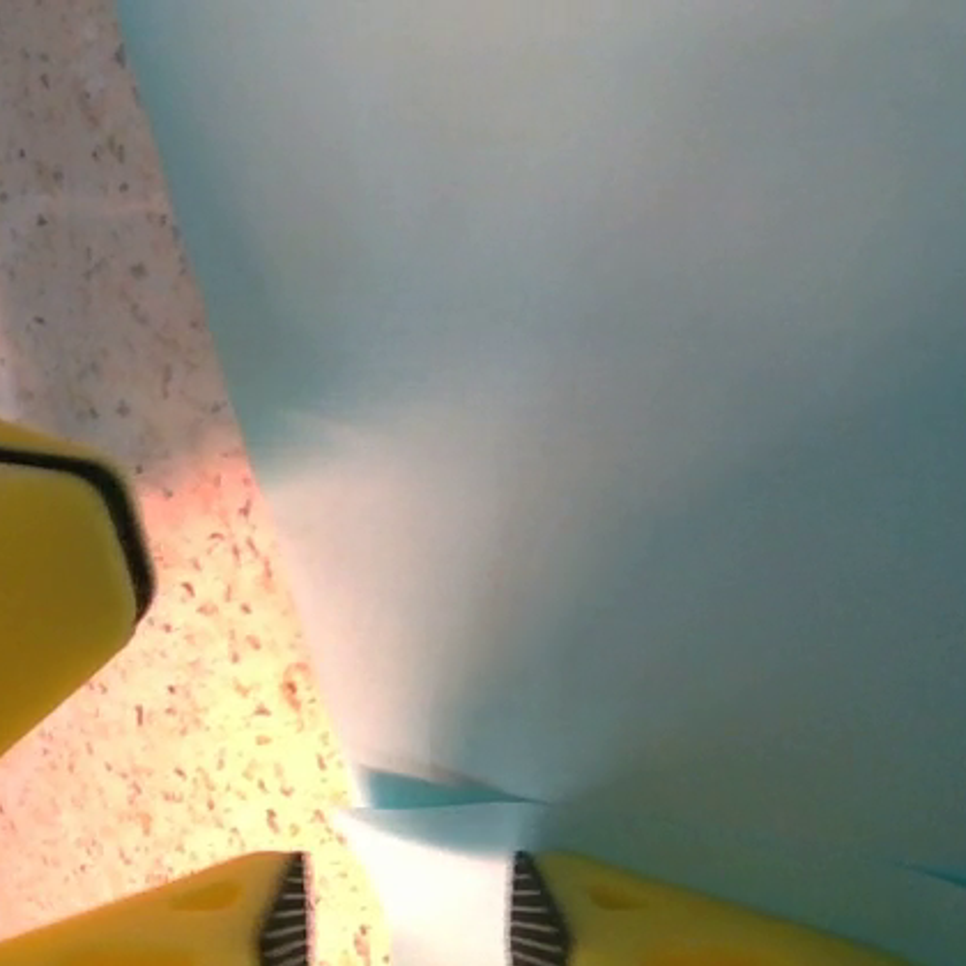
To center the light-blue paper at (672, 339) on the tool axis, the gripper moves 1.9 cm right and 5.8 cm up.
From where the picture was taken, the light-blue paper at (672, 339) is about 6.6 cm away.
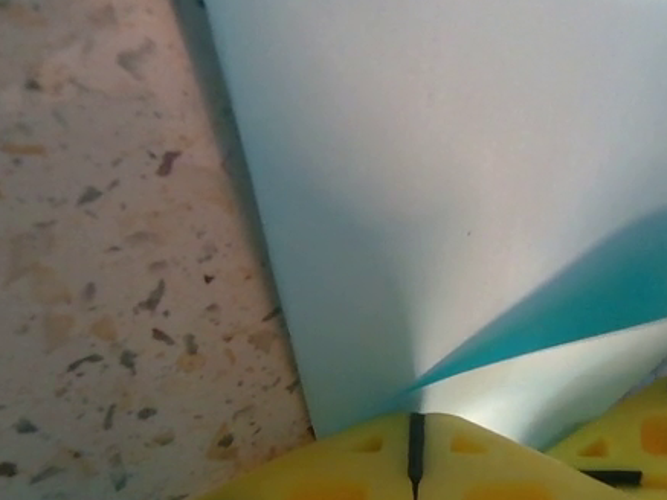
To center the paper at (489, 60) on the tool axis, the gripper moves 0.8 cm right and 5.8 cm up.
From where the picture was taken, the paper at (489, 60) is about 7.3 cm away.
